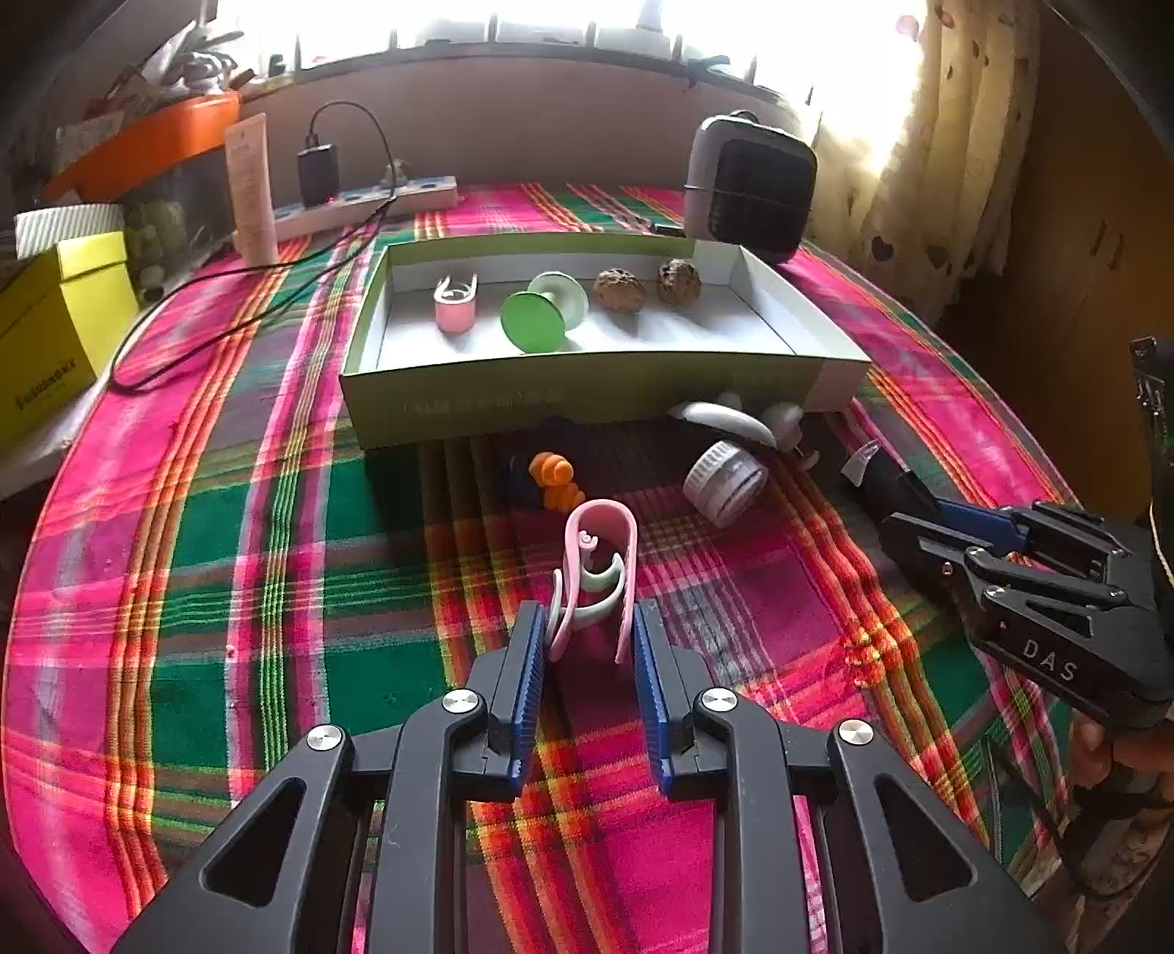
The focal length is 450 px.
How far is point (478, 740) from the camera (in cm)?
7.2
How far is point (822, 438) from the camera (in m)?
0.201
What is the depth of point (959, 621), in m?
0.140
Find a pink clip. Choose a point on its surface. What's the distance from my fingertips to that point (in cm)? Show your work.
Where the fingertips would meet: pixel (586, 616), depth: about 13.1 cm
Pink clip: pixel (596, 518), depth: about 13.5 cm
Ahead = object depth - fingertip depth = 13.5 - 13.1 = 0.4 cm
Right of the fingertips: about 0.3 cm
Down from the fingertips: about -2.9 cm
Straight-line distance = sqrt(ahead^2 + right^2 + down^2) = sqrt(0.4^2 + 0.3^2 + (-2.9)^2) = 2.9 cm
